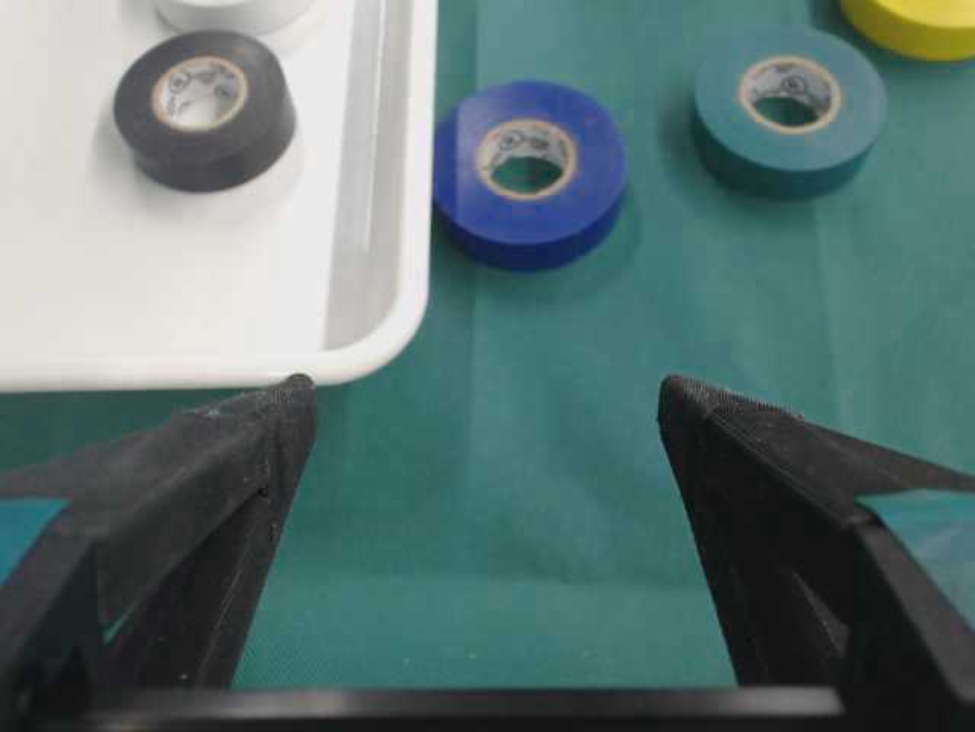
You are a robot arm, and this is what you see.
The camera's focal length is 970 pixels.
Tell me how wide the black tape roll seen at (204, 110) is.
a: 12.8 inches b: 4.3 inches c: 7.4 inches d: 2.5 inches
d: 2.5 inches
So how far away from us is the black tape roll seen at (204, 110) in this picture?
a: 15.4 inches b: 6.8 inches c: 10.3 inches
a: 15.4 inches
